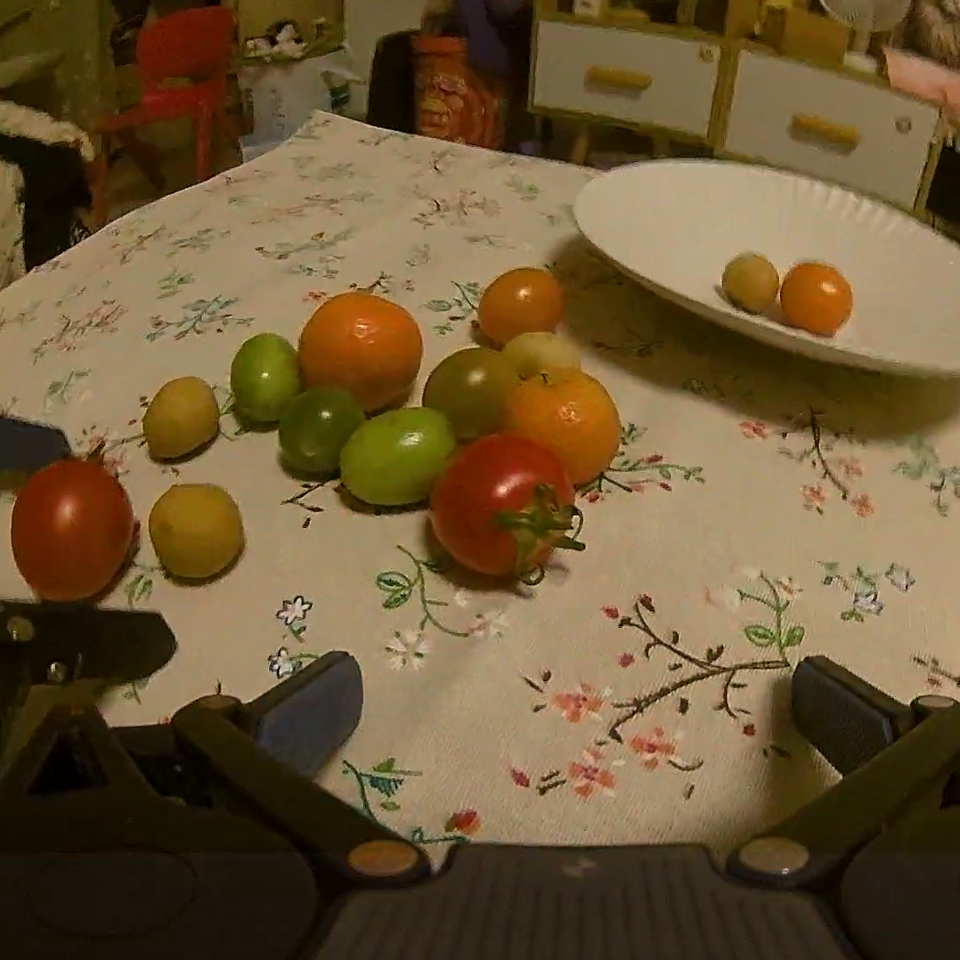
<question>Moving at the same steady speed straight from the camera, which could the gripper reach first, the orange tomato at (817, 301) or the red tomato at (500, 506)?
A) the orange tomato
B) the red tomato</question>
<answer>B) the red tomato</answer>
<question>If the lens is focused on the orange tomato at (817, 301), should I tell the photographer to turn the focus nearer or farther to sharpen the red tomato at (500, 506)?
A) nearer
B) farther</question>
<answer>A) nearer</answer>
<question>Splitting the image with a vertical line between the red tomato at (500, 506) and the orange tomato at (817, 301), is the orange tomato at (817, 301) in the right or left part?
A) right
B) left</question>
<answer>A) right</answer>
<question>If a tape measure were stretched from the red tomato at (500, 506) to the orange tomato at (817, 301), which way would it unroll in the image, left or right?
A) left
B) right</question>
<answer>B) right</answer>
